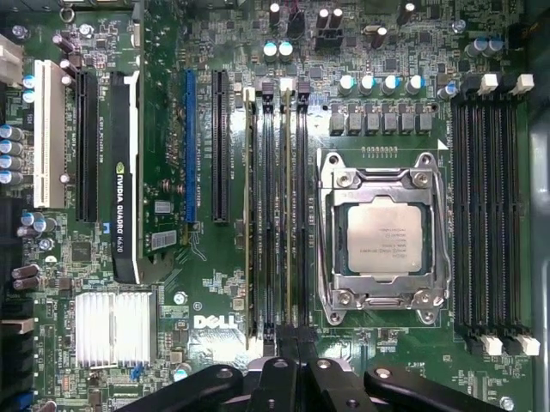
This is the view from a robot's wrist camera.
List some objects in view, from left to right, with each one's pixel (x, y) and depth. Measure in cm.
1. cylindrical capacitor: [32, 282]; 20.3 cm
2. cylindrical capacitor: [33, 269]; 20.4 cm
3. white PCI slot: [50, 91]; 19.4 cm
4. cylindrical capacitor: [63, 44]; 20.0 cm
5. black RAM slot: [86, 94]; 20.0 cm
6. black RAM slot: [221, 140]; 20.3 cm
7. cylindrical capacitor: [270, 50]; 19.9 cm
8. cylindrical capacitor: [274, 16]; 20.1 cm
9. cylindrical capacitor: [285, 49]; 19.8 cm
10. cylindrical capacitor: [322, 16]; 19.5 cm
11. cylindrical capacitor: [336, 18]; 19.7 cm
12. cylindrical capacitor: [346, 83]; 19.8 cm
13. cylindrical capacitor: [366, 86]; 19.8 cm
14. cylindrical capacitor: [381, 33]; 19.5 cm
15. cylindrical capacitor: [390, 83]; 19.8 cm
16. cylindrical capacitor: [415, 83]; 19.8 cm
17. cylindrical capacitor: [479, 45]; 19.7 cm

